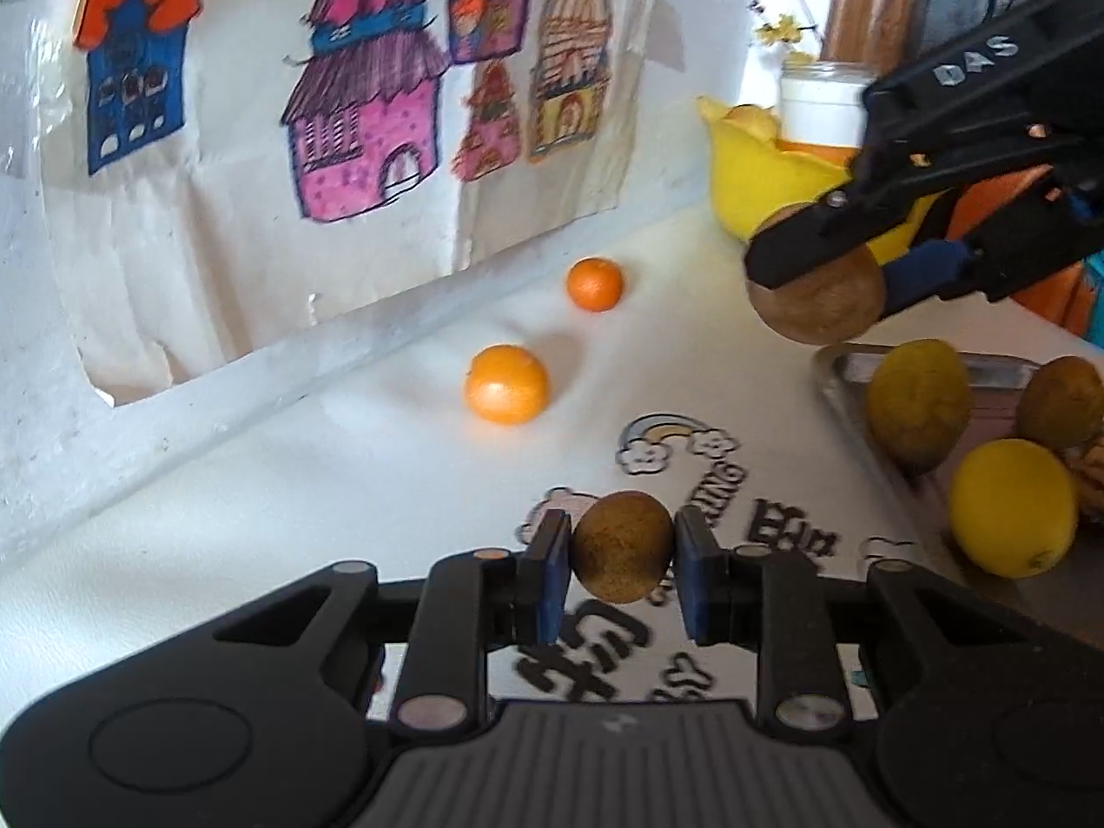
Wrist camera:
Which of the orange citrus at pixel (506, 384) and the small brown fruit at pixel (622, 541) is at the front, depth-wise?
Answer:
small brown fruit
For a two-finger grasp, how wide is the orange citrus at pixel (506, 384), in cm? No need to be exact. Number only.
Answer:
3
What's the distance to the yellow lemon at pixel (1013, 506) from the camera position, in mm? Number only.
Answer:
213
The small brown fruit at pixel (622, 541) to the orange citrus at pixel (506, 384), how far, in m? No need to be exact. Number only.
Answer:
0.13
